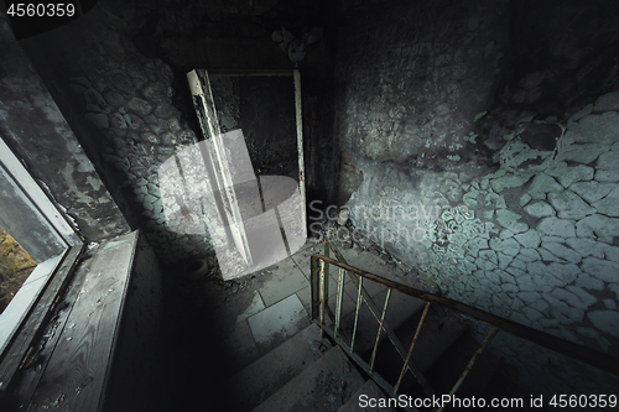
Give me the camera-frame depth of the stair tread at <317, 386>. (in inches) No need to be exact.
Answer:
65
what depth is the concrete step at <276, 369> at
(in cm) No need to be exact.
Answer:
183
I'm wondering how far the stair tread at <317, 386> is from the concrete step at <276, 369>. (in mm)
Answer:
343
